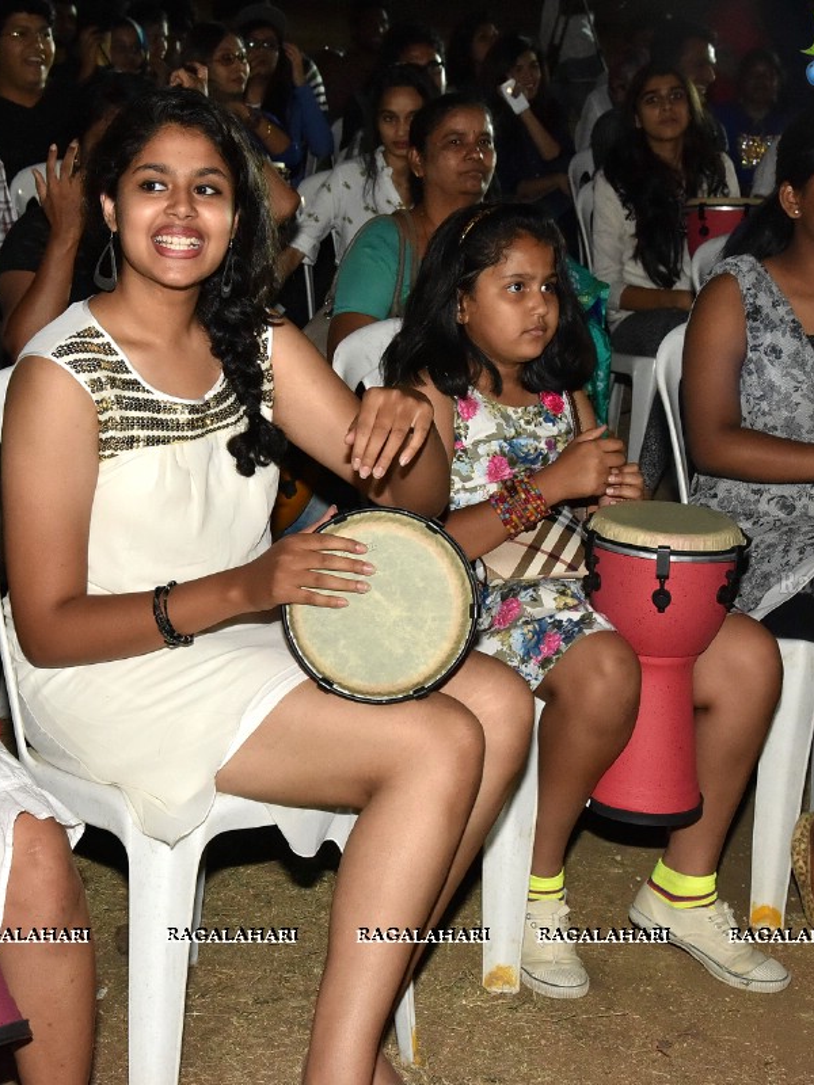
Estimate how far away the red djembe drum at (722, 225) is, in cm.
498.8
